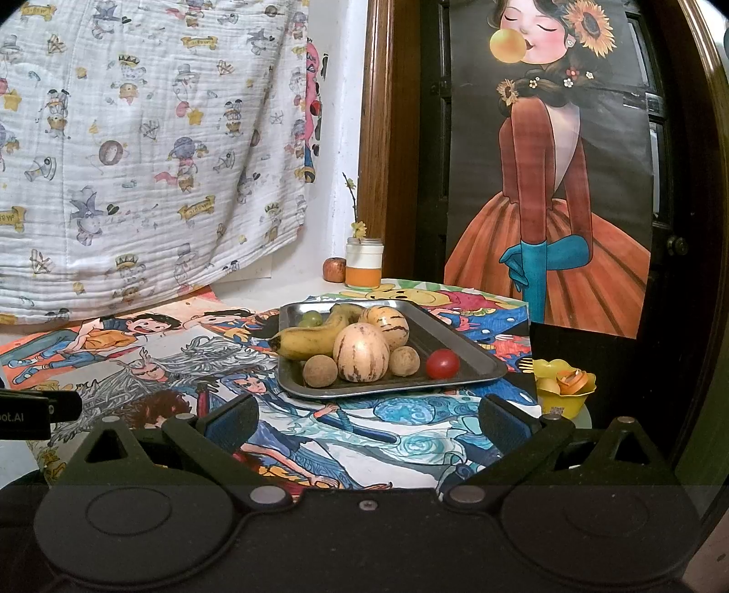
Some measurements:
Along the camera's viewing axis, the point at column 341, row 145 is 0.805 m out.
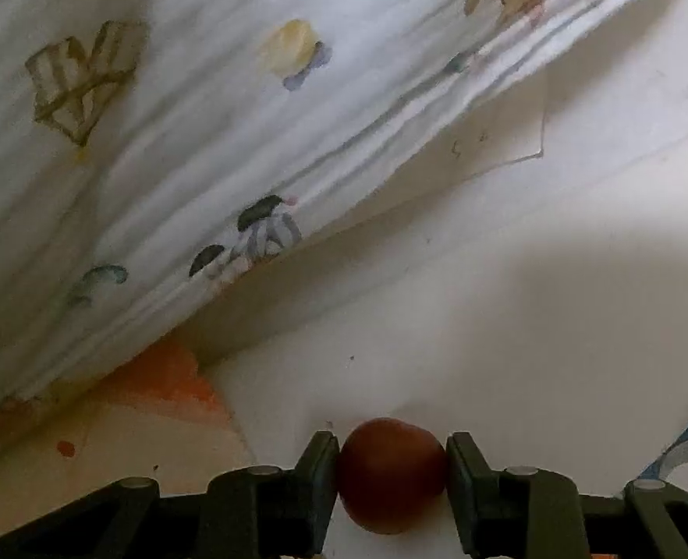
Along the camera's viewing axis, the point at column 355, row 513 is 0.134 m out.
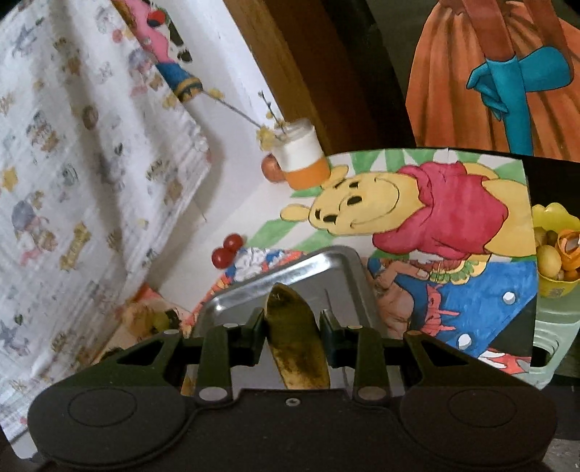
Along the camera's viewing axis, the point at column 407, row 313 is 0.215 m out.
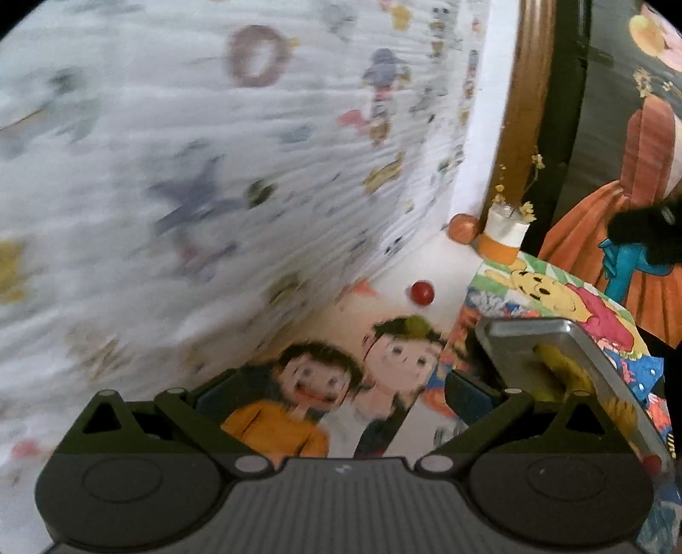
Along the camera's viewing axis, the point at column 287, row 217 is 0.194 m out.
